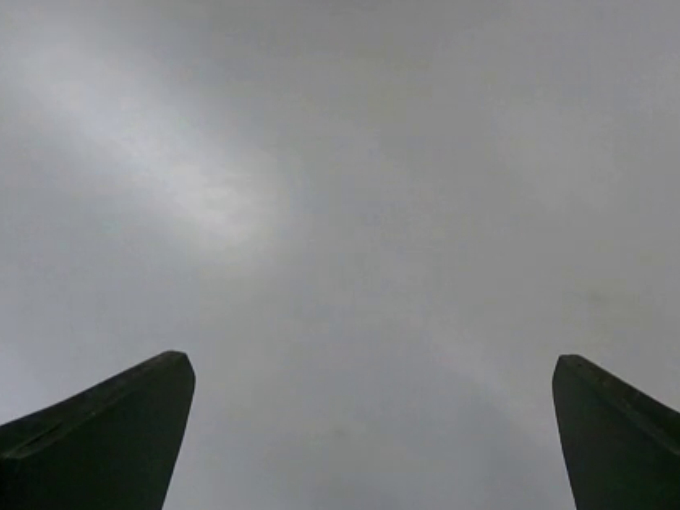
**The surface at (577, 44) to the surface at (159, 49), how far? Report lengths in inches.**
Around 8.9 inches, point to point.

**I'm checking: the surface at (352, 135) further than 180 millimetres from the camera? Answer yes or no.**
yes

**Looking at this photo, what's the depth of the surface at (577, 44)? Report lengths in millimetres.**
I'd estimate 352 millimetres.

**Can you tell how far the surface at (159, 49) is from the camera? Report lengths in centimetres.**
It's roughly 33.8 centimetres from the lens.

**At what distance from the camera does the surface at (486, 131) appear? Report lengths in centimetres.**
Roughly 34.5 centimetres.

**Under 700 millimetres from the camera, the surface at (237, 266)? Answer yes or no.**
yes

